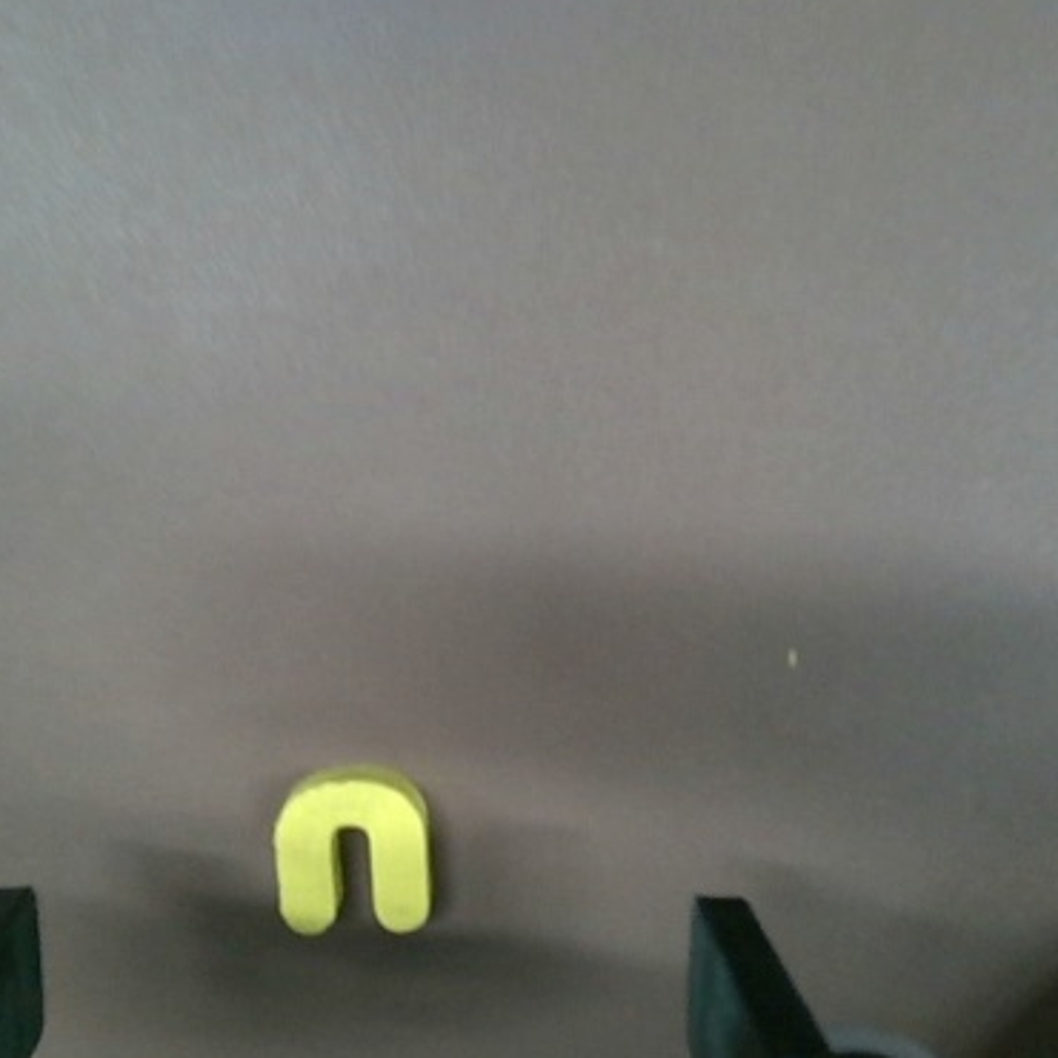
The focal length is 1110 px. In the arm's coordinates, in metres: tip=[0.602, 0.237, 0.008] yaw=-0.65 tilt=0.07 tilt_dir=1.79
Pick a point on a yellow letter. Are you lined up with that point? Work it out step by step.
Yellow letter: pixel (373, 802)
Spot straight below the gripper: (380, 903)
Error right in the picture ~ -0.001 m
Error up in the picture ~ 0.016 m
Picture right, in the arm's axes = (cos(yaw), sin(yaw)) = (cos(-0.65), sin(-0.65)) = (0.796, -0.605)
Picture up, in the arm's axes = (-sin(yaw), cos(yaw)) = (0.605, 0.796)
Move = error right * picture right + error up * picture up = -0.001 * (0.796, -0.605) + 0.016 * (0.605, 0.796) = (0.009, 0.013) m
New position = tip + move = (0.602, 0.237) + (0.009, 0.013) = (0.611, 0.250) m
Length of the move = sqrt(0.009**2 + 0.013**2) = 0.016 m
Lined up (within 0.02 m)? 0.016 < 0.02, so yes
